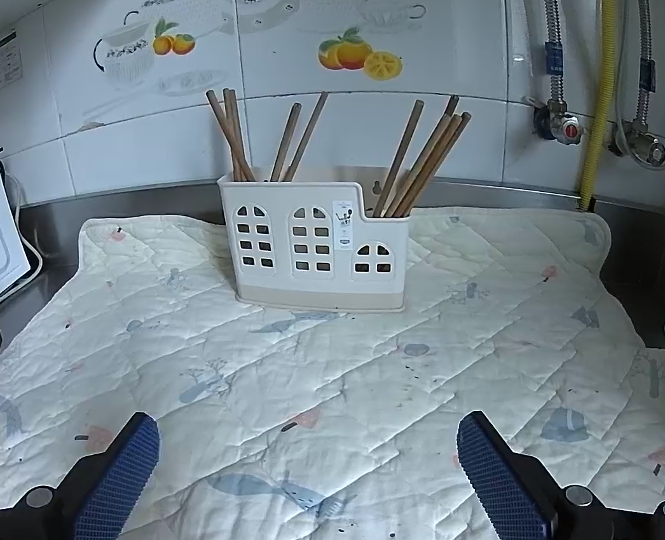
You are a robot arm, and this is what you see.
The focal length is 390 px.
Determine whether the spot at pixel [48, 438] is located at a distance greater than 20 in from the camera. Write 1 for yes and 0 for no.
0
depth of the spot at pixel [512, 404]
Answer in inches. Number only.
11.4
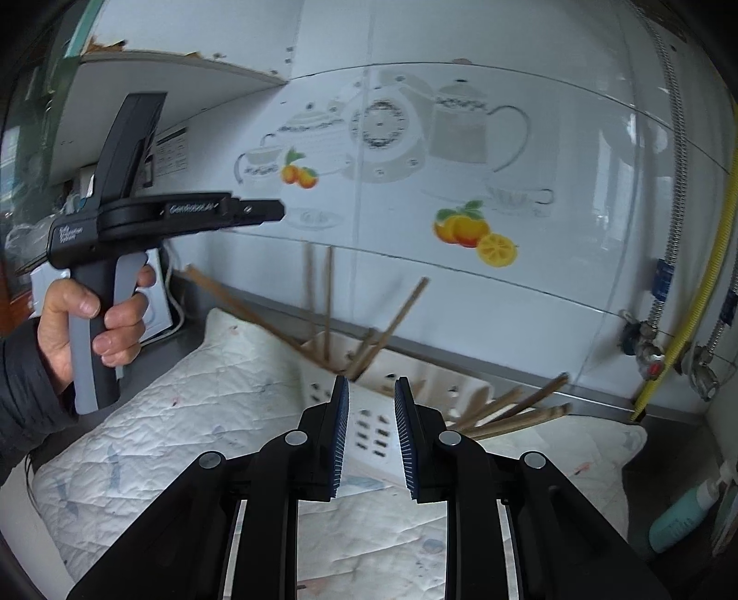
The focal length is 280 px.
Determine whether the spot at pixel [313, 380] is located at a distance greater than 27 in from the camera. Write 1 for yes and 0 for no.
0
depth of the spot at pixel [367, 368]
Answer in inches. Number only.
12.4
